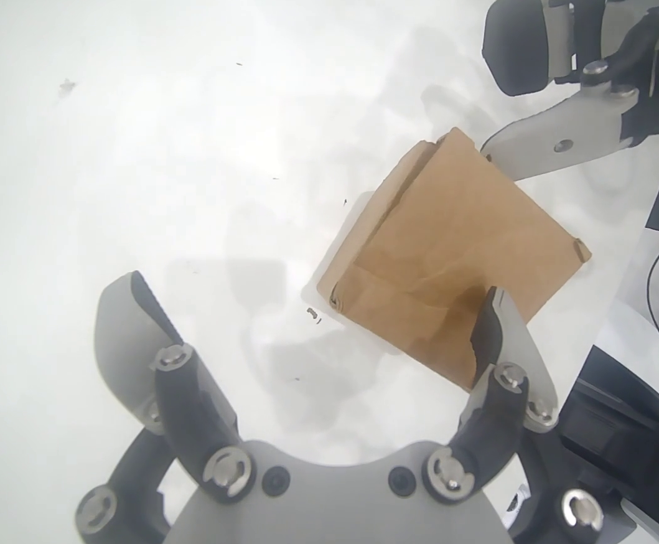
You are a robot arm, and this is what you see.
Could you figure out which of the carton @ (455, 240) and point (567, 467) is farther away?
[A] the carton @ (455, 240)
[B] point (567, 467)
[A]
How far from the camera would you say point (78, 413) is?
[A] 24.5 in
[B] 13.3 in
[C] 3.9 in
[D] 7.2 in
[D]
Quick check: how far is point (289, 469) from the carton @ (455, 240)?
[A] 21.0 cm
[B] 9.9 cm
[B]
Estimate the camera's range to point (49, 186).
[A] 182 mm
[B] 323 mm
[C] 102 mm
[A]
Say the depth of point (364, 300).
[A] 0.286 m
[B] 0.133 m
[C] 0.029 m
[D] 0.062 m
[B]
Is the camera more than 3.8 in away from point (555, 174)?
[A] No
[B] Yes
[B]
